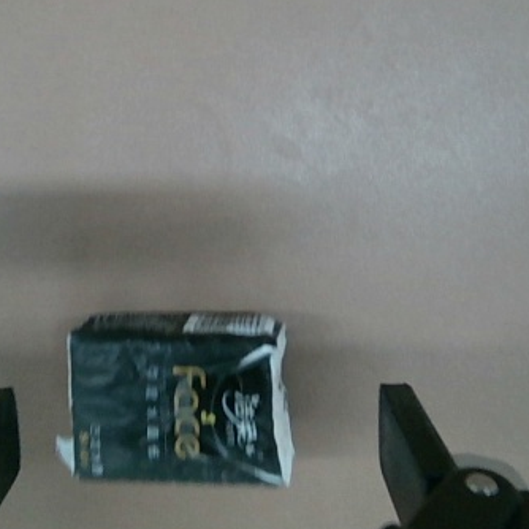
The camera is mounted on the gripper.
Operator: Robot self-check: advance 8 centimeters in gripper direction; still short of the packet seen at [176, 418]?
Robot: no
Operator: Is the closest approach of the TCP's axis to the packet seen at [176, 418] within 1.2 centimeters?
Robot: no
